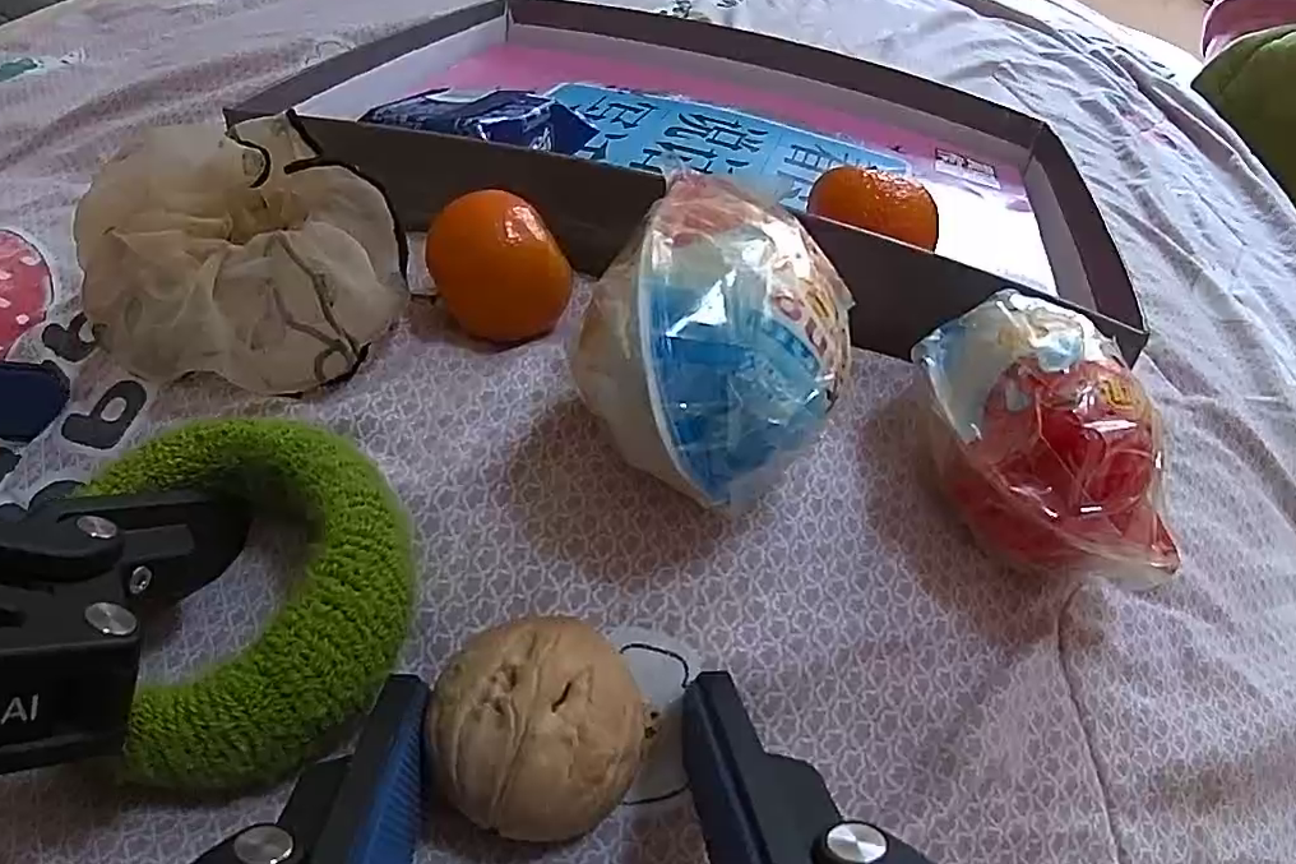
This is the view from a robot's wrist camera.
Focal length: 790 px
**Question:** Camera-wise, the walnut seen at (538,715) or the orange seen at (495,259), which is closer? Return JSON.
**Answer:** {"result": "walnut"}

**Question:** The walnut seen at (538,715) width? Give it in millimetres. Return JSON.
**Answer:** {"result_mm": 30}

**Question:** What is the Euclidean distance between the walnut seen at (538,715) and the orange seen at (495,259)? Give it in millimetres. Return JSON.
**Answer:** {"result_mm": 112}

**Question:** Is the orange seen at (495,259)'s width under 13 mm? Return JSON.
**Answer:** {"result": false}

